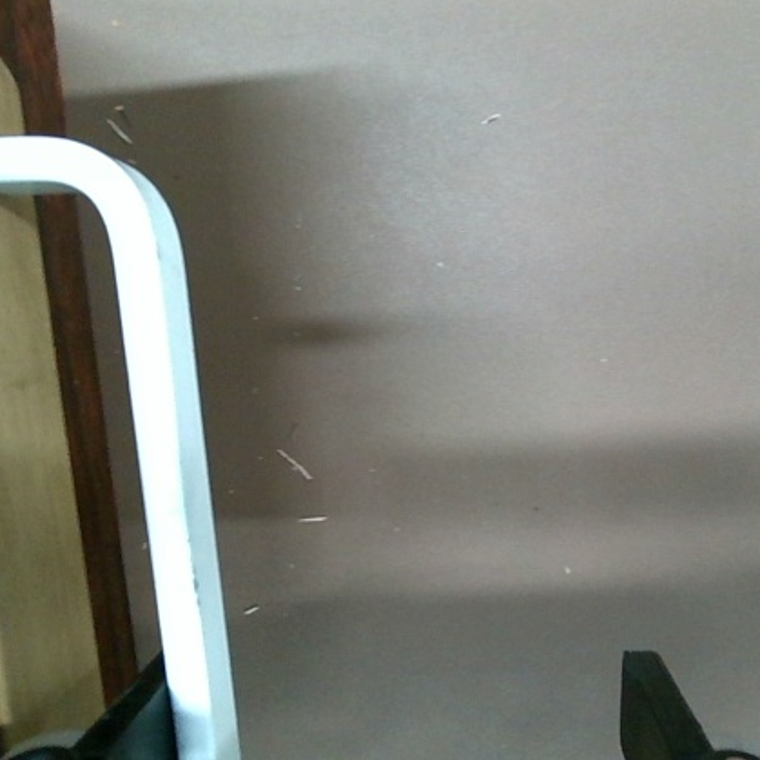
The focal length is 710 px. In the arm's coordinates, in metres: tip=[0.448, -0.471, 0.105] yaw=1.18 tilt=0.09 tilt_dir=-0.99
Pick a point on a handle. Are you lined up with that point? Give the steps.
Handle: at (175, 483)
Where the gripper would land: (450, 508)
Error right in the picture: about -0.036 m
Error up in the picture: about 0.054 m
Picture right, in the arm's axes = (cos(yaw), sin(yaw)) = (cos(1.18), sin(1.18)) = (0.381, 0.925)
Picture up, in the arm's axes = (-sin(yaw), cos(yaw)) = (-0.925, 0.381)
Move = error right * picture right + error up * picture up = -0.036 * (0.381, 0.925) + 0.054 * (-0.925, 0.381) = (-0.064, -0.013) m
Goal = tip + move = (0.448, -0.471) + (-0.064, -0.013) = (0.384, -0.484) m
Distance to move = sqrt((-0.064)^2 + (-0.013)^2) = 0.065 m
Lined up (within 0.02 m)? 0.065 >= 0.02, so no
